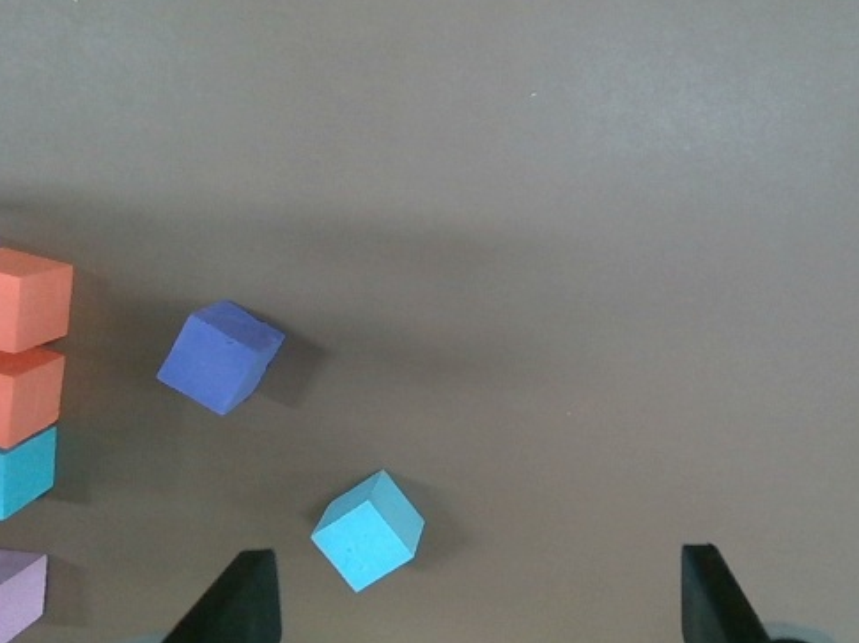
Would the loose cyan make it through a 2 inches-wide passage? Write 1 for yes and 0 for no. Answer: 0
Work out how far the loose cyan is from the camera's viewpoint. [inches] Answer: 21.3
